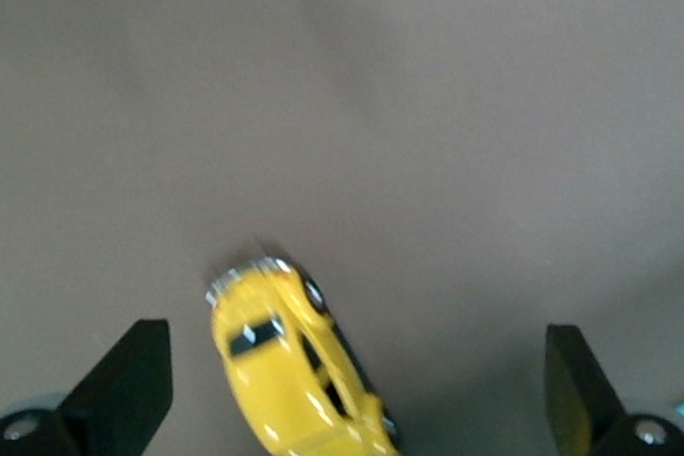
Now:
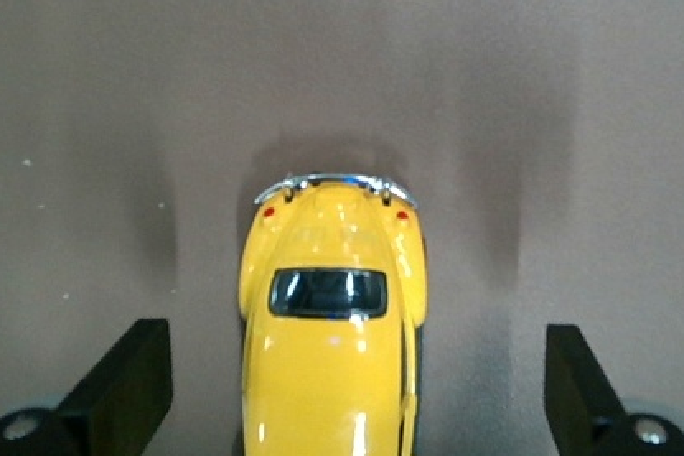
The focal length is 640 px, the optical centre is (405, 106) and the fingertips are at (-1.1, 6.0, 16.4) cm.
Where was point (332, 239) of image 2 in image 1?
[252, 303]
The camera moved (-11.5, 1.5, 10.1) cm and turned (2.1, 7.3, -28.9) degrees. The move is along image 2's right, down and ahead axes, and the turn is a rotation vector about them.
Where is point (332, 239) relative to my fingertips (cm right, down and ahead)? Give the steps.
In image 1: (252, 303)
Lens distortion: small
Without the rotation = (252, 303) rotated by (-2.1, -7.3, 28.9) degrees = (76, 213)
Disparity in x = 76 − 332 = -256 px
Pixels from centre = 76 − 405 = -329 px
Depth = (focal length × move right − pixels from centre × move ahead) / disparity = (640 × (-11.5) − (-329) × 10.1) / (-256) = (-7360 − (-3322.9)) / (-256) = -4037.1 / (-256) = 15.8 cm
Right of the camera = (x − centre x) × depth / focal length = (332 − 405) × 15.8 / 640 = -1.8 cm
Down from the camera = (y − centre y) × depth / focal length = (239 − 106) × 15.8 / 640 = 3.3 cm
From the fingertips = (right, down, depth) − fingertips = (-1.8, 3.3, 15.8) − (-1.1, 6.0, 16.4) = (-0.7, -2.7, -0.6) cm
Between the fingers? no
